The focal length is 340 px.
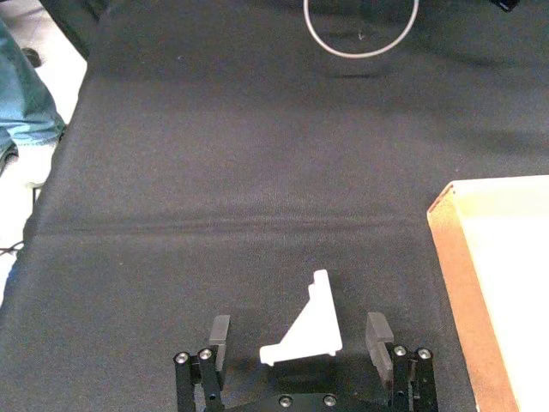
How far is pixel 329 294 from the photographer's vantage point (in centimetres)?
17.1

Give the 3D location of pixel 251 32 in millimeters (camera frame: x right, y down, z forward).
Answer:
(-20, -162, 311)

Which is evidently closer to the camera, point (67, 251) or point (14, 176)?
point (67, 251)

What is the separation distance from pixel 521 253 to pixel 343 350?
131mm

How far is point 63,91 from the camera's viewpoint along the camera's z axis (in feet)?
4.533

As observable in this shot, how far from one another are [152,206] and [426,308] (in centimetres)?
18.9

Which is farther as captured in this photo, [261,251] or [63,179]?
[63,179]

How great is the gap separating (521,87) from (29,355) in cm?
40.2

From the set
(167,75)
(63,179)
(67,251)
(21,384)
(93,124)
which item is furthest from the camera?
(167,75)

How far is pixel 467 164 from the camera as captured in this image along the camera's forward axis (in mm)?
246

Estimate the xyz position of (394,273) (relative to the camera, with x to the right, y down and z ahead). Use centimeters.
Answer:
(7.5, 4.2, 21.0)

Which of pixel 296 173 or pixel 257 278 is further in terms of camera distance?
pixel 296 173

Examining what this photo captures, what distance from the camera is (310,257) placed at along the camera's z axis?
21.6cm

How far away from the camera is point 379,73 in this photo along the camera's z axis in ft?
0.938

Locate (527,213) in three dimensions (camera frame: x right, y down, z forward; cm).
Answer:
(16.7, 0.4, 22.1)

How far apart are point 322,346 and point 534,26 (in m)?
0.353

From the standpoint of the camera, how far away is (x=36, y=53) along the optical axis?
1.433m

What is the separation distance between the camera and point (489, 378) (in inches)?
6.48

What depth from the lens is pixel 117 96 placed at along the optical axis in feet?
0.920

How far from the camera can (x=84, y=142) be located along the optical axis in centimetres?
26.0

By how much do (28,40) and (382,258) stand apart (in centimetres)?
192.9

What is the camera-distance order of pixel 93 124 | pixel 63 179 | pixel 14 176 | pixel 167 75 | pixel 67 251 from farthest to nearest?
1. pixel 14 176
2. pixel 167 75
3. pixel 93 124
4. pixel 63 179
5. pixel 67 251
